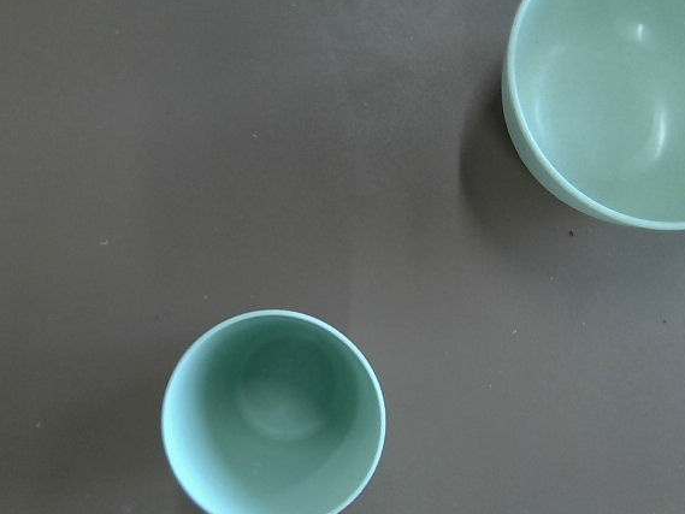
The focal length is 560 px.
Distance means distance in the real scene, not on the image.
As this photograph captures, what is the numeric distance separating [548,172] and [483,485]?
0.513 ft

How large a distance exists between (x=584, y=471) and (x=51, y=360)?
10.65 inches

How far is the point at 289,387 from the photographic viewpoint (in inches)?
10.80

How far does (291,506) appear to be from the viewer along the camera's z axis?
0.671ft

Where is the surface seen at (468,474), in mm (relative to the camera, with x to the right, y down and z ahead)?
(63, 109, 276)

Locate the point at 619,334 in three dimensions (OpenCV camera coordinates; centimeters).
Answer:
(14.2, 3.9, 28.3)

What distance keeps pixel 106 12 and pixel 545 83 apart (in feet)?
0.740

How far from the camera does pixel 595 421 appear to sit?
11.00 inches

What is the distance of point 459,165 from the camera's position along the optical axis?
0.940ft

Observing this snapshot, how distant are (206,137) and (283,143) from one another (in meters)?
0.039

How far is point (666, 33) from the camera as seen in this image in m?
0.271

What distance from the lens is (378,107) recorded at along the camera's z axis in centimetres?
28.7

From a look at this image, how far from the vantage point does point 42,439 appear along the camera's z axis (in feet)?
0.887

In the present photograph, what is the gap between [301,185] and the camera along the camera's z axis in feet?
0.929

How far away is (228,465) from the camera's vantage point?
0.734ft

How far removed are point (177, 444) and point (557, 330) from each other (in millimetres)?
191

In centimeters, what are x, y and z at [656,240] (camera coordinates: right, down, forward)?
(16.3, -0.9, 28.7)

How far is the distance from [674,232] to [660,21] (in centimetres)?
10.5
